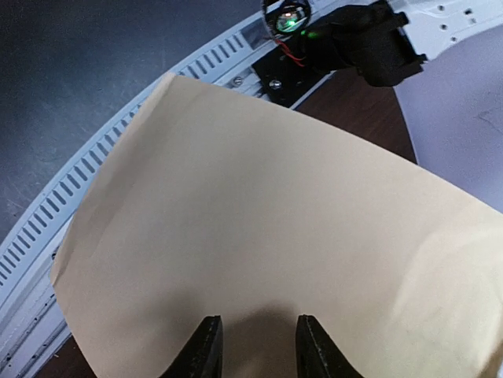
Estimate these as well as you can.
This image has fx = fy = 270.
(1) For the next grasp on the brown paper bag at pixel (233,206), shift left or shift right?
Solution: Left.
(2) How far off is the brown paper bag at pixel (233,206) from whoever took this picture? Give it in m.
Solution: 0.129 m.
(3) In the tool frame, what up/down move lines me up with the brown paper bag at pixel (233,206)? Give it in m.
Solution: Up: 0.027 m.
